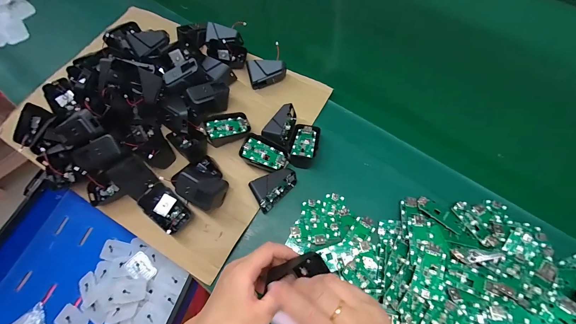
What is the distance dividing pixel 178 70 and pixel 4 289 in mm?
672

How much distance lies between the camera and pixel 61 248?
655 millimetres

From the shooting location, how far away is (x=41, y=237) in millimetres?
660

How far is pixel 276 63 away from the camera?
1.505ft

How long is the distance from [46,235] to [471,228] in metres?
0.906

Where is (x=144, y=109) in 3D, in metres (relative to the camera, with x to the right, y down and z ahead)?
(-0.224, -0.081, 0.414)

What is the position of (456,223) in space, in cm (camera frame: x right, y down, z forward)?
(22.7, 8.2, 35.6)

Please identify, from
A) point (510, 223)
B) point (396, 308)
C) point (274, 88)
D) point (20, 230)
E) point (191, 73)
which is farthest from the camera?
point (20, 230)

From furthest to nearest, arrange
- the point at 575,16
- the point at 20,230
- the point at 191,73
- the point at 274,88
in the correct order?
the point at 20,230 > the point at 575,16 > the point at 274,88 > the point at 191,73

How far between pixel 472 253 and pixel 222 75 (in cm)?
45.5

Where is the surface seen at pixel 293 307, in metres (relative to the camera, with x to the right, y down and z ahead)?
(0.005, 0.115, 0.209)

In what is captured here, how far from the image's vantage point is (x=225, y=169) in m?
0.422

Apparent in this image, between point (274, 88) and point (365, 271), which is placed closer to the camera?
point (365, 271)

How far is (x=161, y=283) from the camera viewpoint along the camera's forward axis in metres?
0.578

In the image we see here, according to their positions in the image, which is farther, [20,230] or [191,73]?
[20,230]

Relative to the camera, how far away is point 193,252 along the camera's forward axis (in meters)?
0.374

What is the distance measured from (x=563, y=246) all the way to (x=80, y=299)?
34.77 inches

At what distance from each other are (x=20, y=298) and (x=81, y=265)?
6.24 inches

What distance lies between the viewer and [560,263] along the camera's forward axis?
0.343 metres

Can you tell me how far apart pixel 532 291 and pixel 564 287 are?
0.178 feet

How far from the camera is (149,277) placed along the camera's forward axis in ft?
1.930

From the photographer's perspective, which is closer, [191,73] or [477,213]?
[477,213]

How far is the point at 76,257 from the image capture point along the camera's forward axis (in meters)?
0.634
